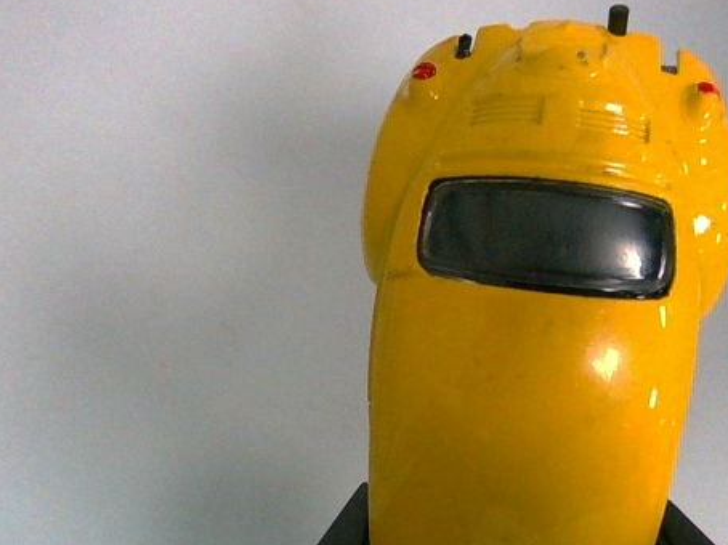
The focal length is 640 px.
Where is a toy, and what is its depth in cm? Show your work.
Position in the image: (554, 199)
Opposite edges: (374, 313), (693, 366)
Size in pixels = √((693 − 374)² + (366 − 313)²) = 323 px
Real size ≈ 3.7 cm
Distance from the camera = focal length × real size / size in pixels = 640 × 3.7 / 323 = 7.3 cm
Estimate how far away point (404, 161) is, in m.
0.079
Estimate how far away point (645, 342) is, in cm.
7.0
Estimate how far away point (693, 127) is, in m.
0.077
